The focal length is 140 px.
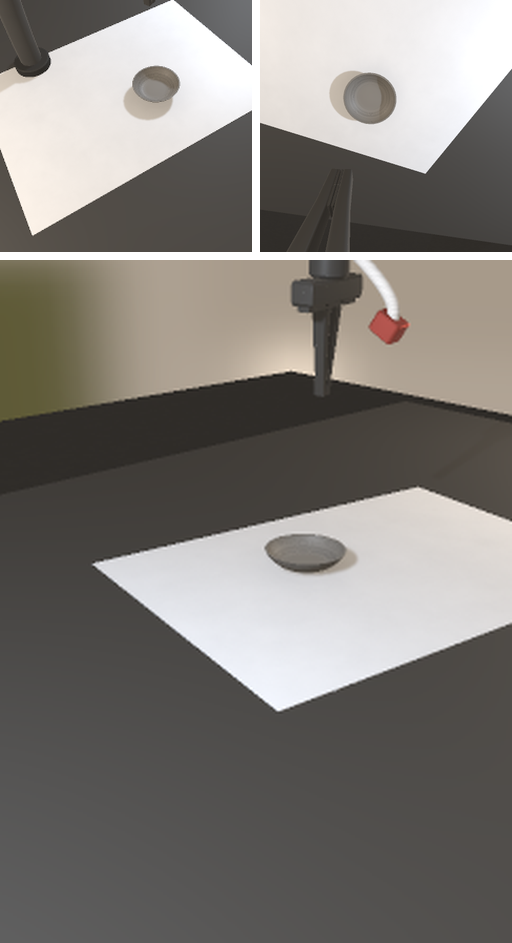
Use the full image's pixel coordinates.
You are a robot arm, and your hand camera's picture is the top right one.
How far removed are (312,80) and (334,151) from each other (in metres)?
0.188

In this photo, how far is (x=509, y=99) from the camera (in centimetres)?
32.7

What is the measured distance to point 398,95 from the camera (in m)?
0.311

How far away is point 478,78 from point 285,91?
398mm

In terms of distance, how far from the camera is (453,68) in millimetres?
291

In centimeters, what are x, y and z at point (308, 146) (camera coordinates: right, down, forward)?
(-21.1, 5.7, 36.9)

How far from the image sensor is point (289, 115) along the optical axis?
0.323 metres

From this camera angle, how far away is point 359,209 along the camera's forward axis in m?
0.518

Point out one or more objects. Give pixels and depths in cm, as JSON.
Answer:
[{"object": "bowl", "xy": [370, 98], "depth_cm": 30.7}]

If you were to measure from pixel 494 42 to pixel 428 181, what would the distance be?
0.367 meters

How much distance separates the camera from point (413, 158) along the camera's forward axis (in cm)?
39.9

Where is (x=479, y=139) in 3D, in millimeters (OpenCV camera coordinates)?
(230, 36, 376)

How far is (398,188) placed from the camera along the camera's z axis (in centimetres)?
46.2

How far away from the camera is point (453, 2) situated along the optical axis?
24.3cm

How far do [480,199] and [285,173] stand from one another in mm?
642
